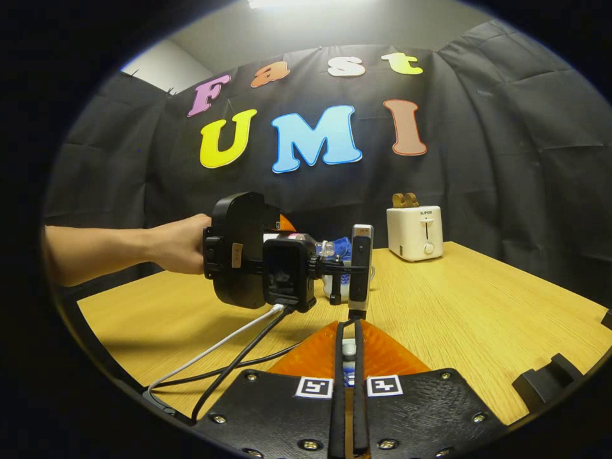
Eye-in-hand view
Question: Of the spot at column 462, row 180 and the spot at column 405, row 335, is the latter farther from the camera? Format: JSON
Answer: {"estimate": false}

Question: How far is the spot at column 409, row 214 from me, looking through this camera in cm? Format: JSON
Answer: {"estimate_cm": 45.6}

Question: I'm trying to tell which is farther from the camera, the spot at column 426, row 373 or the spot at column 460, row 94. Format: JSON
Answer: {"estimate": "spot at column 460, row 94"}

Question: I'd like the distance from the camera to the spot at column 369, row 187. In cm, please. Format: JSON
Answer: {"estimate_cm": 67.4}

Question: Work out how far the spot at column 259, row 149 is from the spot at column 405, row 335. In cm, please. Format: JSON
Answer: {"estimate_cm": 80.5}

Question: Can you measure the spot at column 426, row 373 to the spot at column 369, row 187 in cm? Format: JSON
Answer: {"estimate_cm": 68.7}

